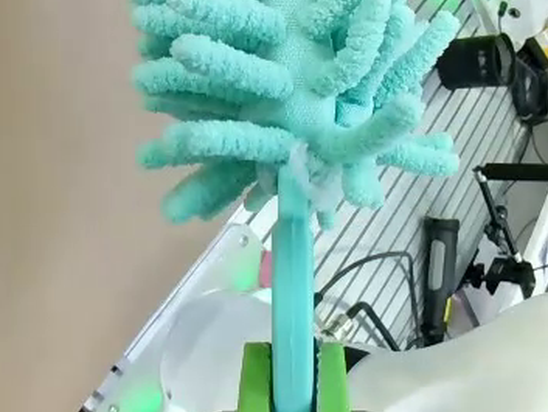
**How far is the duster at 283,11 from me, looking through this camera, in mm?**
118mm.

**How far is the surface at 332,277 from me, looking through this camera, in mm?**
700mm.

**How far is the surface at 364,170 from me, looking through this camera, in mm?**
123mm.

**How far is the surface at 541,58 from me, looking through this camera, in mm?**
1001mm.

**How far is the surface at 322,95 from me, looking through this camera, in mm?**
118mm.

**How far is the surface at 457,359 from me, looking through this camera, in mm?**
385mm.

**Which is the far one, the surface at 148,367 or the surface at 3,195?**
The surface at 148,367.

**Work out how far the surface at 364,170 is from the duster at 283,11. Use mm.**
39mm.

